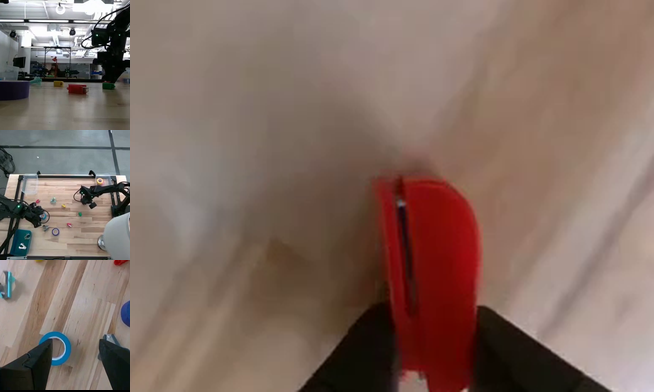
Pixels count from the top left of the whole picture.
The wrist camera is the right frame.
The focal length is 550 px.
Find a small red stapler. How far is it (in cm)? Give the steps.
Location: (430, 281)
Endpoints: (386, 292), (478, 280)
Size in pixels = √((478 - 386)² + (292 - 280)²) = 93 px
Real size ≈ 1.6 cm
Depth = focal length × real size / size in pixels = 550 × 1.6 / 93 = 9.5 cm
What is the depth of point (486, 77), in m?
0.10
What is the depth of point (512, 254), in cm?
11.5
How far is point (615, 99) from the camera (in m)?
0.11
